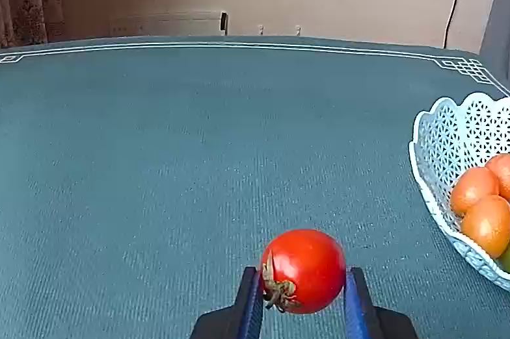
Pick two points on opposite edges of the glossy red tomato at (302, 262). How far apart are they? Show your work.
Actual size: about 2.7 cm
Edges: (302, 229), (302, 314)
Size in pixels = 314 - 229 = 85 px
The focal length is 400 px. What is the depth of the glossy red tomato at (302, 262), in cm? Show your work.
Distance = focal length * actual size / size in pixels = 400 * 2.7 / 85 = 12.7 cm
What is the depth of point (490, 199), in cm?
24.4
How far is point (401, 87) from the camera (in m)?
0.450
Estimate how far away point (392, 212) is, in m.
0.290
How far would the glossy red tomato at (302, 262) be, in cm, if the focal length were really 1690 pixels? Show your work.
Distance = focal length * actual size / size in pixels = 1690 * 2.7 / 85 = 53.7 cm
